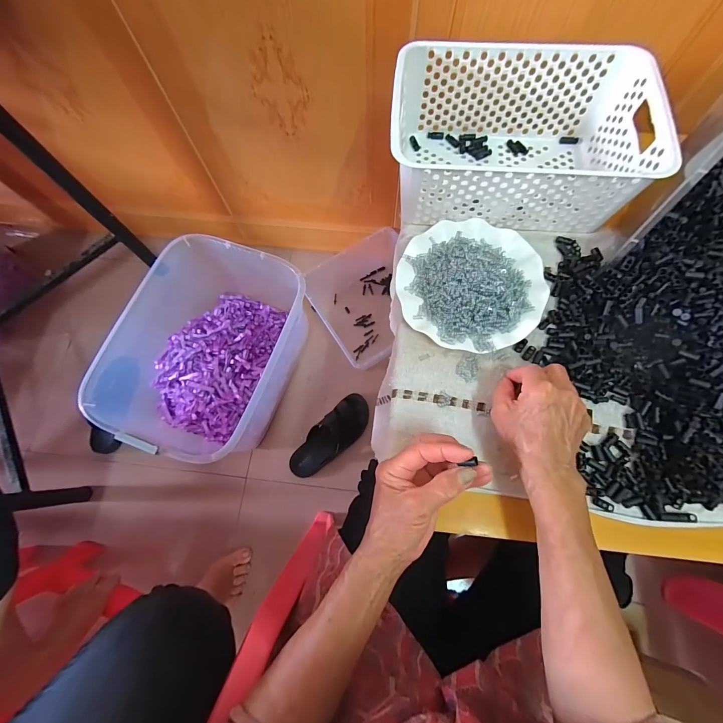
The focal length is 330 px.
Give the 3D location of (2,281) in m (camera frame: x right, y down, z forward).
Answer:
(-1.018, -0.227, 0.935)

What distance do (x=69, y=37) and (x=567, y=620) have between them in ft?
3.38

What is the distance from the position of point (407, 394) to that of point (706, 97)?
26.17 inches

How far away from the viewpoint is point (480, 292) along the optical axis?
390 mm

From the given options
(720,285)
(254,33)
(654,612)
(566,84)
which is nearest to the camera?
(720,285)

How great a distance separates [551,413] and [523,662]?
0.30 m

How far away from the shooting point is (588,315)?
40.3 cm

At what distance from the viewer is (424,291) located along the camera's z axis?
42.1 cm

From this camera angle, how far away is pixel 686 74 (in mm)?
494

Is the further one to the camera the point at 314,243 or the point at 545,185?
the point at 314,243

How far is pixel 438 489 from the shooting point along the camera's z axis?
0.30 metres

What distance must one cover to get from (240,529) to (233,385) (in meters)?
0.36

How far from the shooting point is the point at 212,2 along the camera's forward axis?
0.48m

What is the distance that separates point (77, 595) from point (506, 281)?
3.102 ft

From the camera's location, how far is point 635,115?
0.41 meters

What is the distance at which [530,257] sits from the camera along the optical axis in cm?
42.5

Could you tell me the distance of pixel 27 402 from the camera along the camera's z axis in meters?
0.91

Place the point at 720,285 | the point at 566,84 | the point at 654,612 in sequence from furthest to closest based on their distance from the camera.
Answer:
the point at 654,612 > the point at 566,84 > the point at 720,285

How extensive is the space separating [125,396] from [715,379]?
3.796 feet

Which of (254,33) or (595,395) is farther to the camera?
(254,33)

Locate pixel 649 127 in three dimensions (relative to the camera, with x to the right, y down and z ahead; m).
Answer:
(0.337, -0.274, 0.387)

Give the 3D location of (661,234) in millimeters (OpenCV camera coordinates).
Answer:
(342, -145, 376)
